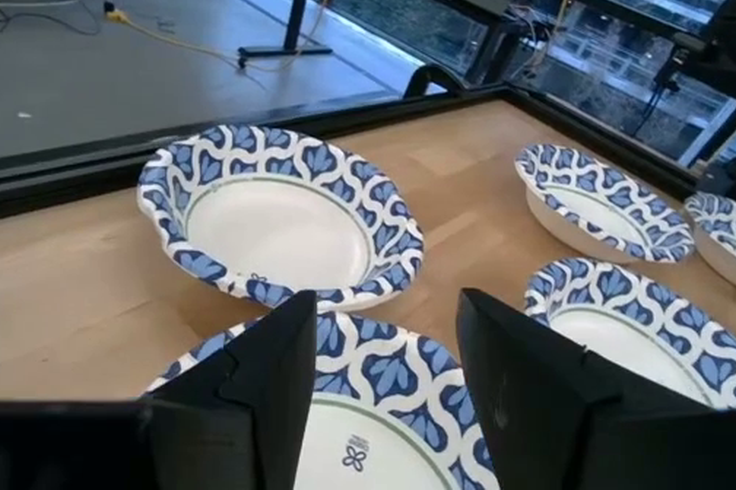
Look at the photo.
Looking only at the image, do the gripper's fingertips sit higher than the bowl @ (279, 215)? No.
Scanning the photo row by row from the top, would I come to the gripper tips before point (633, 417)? Yes.
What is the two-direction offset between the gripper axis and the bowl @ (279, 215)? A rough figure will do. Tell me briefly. Shift 6 cm to the left and 5 cm down.
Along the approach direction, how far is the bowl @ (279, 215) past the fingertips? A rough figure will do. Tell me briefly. It's 24 cm.
